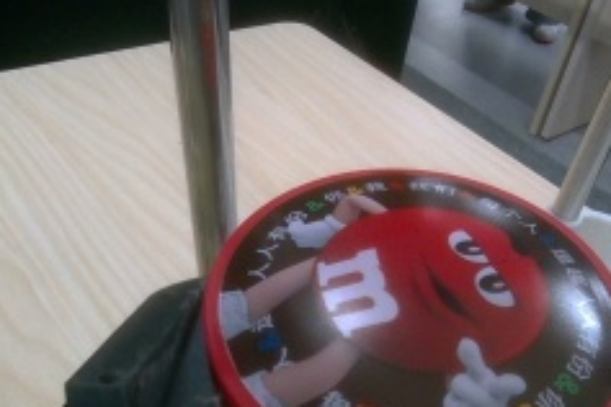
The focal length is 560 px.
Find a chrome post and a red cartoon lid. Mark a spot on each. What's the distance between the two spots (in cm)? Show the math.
Chrome post: at (199, 106), depth ≈ 11.9 cm
Red cartoon lid: at (413, 302), depth ≈ 8.0 cm
Gap across the image ≈ 5.7 cm
Depth gap = 11.9 − 8.0 = 3.9 cm
Straight-line distance = √(gap across the image² + depth gap²) = √(5.7² + 3.9²) = 6.9 cm
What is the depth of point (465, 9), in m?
2.203
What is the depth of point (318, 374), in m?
0.072
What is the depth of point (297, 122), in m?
0.412
